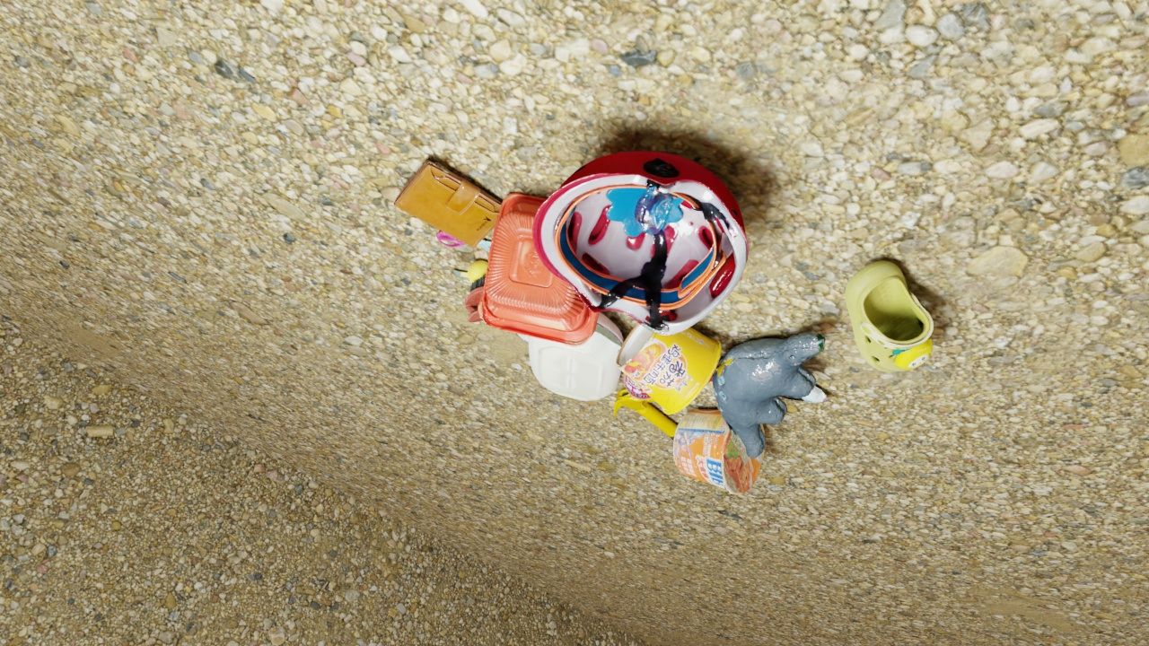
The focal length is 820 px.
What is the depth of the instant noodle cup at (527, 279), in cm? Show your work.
Opposite edges: (539, 197), (539, 338)
Physical size ~ 18.2 cm
Size in pixels = 338 - 197 = 141 px
Distance from the camera = focal length * physical size / size in pixels = 820 * 18.2 / 141 = 105.8 cm
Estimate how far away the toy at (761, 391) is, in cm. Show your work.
Opposite edges: (757, 338), (757, 457)
Physical size ~ 18.0 cm
Size in pixels = 457 - 338 = 119 px
Distance from the camera = focal length * physical size / size in pixels = 820 * 18.0 / 119 = 124.0 cm
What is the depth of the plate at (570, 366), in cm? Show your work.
Opposite edges: (531, 368), (618, 368)
Physical size ~ 14.6 cm
Size in pixels = 618 - 531 = 87 px
Distance from the camera = focal length * physical size / size in pixels = 820 * 14.6 / 87 = 137.6 cm
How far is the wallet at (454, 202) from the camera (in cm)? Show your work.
Opposite edges: (409, 179), (493, 225)
Physical size ~ 13.2 cm
Size in pixels = sqrt((493 - 409)**2 + (225 - 179)**2) = 96 px
Distance from the camera = focal length * physical size / size in pixels = 820 * 13.2 / 96 = 112.8 cm
